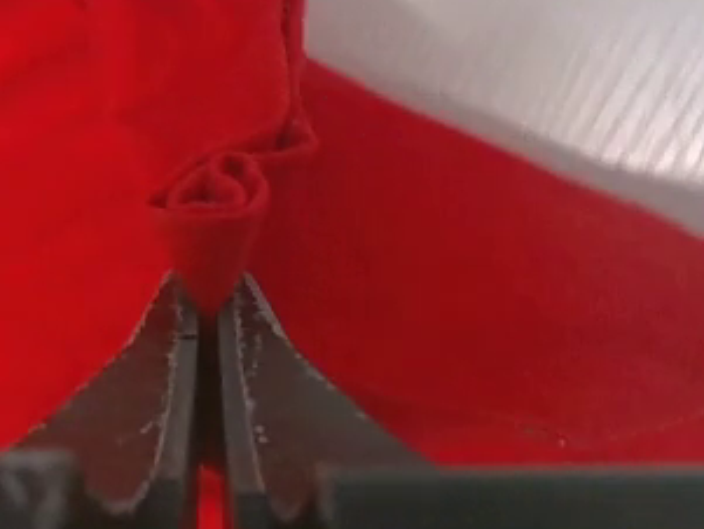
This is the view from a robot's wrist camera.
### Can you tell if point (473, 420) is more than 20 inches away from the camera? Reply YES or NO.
NO

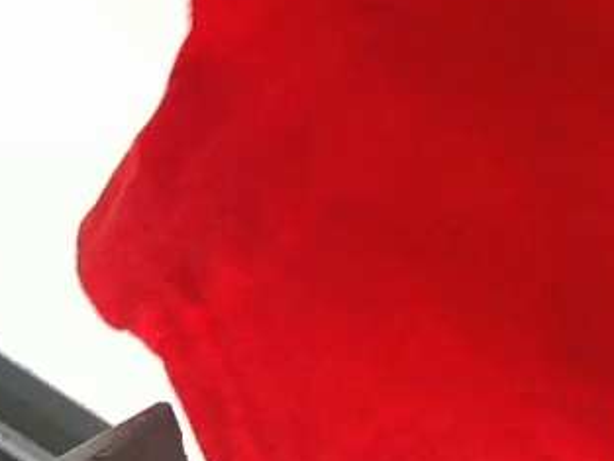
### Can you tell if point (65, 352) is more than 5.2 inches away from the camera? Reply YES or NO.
YES

